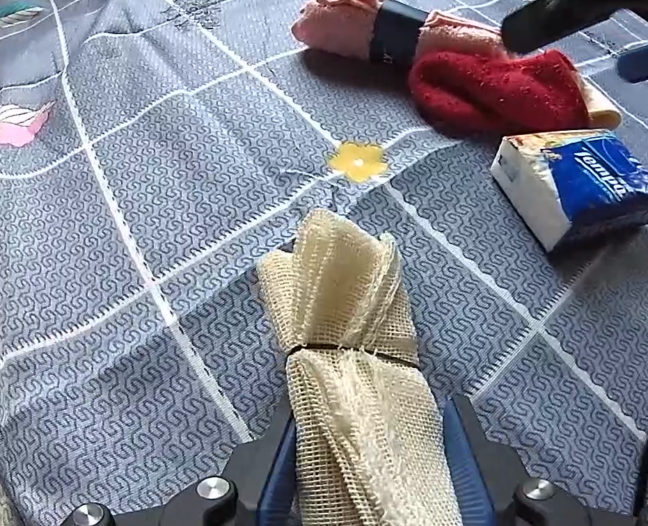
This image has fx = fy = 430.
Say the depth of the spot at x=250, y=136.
0.202 metres
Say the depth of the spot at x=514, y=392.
0.132 metres
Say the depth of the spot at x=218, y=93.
0.223 metres
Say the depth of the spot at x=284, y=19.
0.278 metres
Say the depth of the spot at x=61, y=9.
0.347 metres
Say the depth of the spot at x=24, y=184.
0.181 metres
